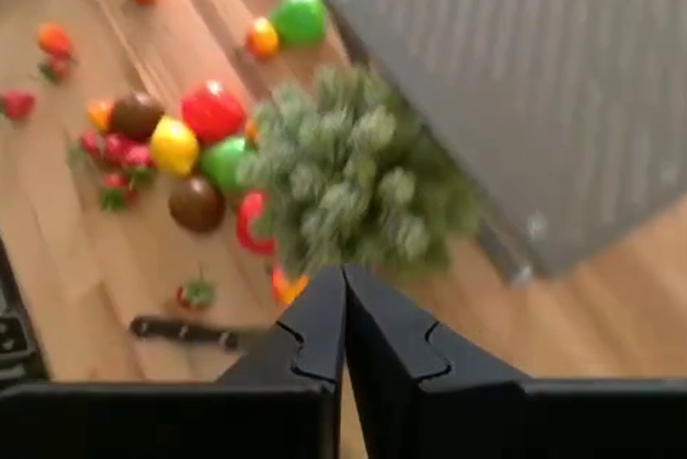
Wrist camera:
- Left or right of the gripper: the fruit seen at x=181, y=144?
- Left.
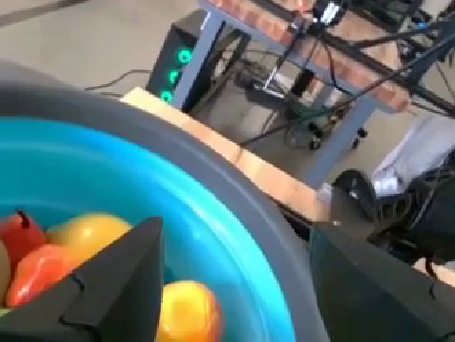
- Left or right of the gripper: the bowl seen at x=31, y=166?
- Left.
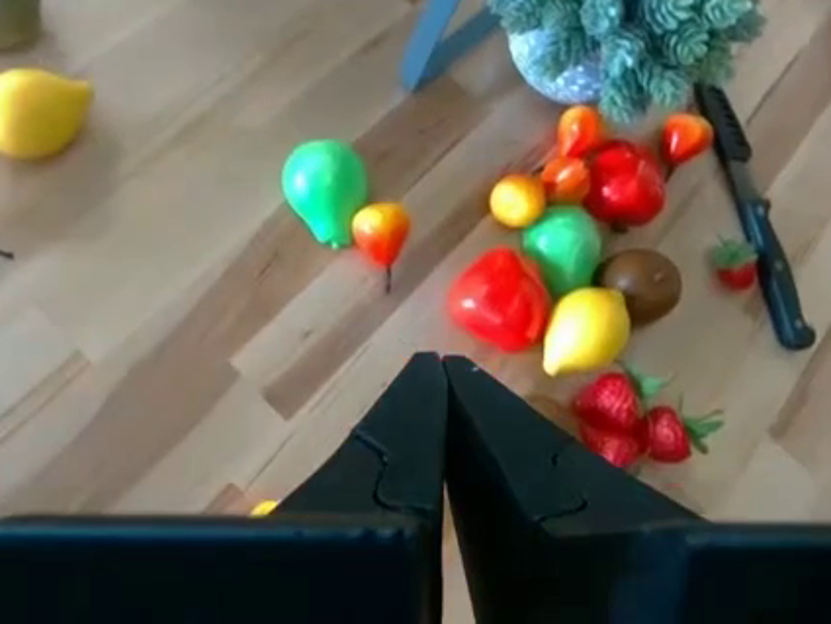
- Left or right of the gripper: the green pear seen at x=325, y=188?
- Left.
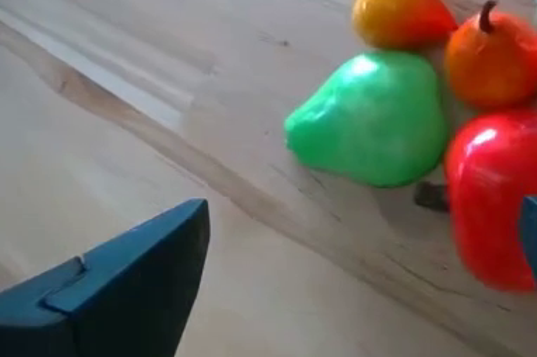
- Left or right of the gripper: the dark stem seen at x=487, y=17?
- Right.
